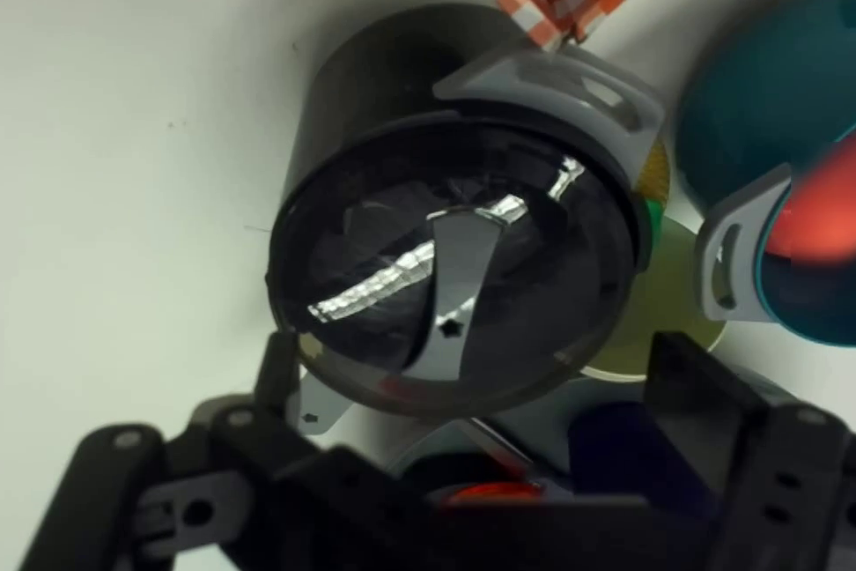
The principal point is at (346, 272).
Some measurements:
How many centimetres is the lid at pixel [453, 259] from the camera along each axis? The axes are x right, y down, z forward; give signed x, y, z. (3.0, -0.3, 17.9)
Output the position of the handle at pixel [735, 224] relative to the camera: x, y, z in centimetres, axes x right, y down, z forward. (12.0, -1.4, 20.0)
